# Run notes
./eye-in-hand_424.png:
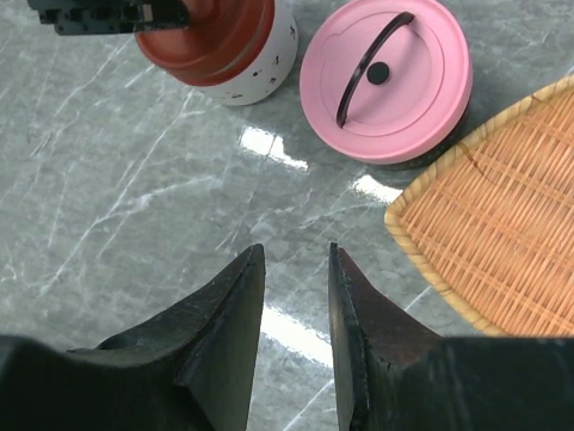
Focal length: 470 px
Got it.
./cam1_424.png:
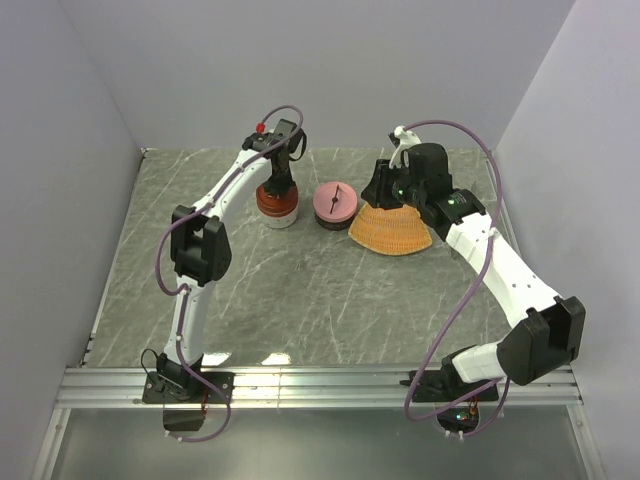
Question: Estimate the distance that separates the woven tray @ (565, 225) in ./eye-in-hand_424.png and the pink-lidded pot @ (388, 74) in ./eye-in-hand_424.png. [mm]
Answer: Around 168 mm, point to point.

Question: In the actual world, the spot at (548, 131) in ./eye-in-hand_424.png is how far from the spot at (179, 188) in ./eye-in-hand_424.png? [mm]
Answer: Close to 331 mm.

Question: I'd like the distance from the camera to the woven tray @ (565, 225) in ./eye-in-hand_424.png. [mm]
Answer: Roughly 329 mm.

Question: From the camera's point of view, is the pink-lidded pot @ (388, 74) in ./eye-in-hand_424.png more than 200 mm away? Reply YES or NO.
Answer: YES

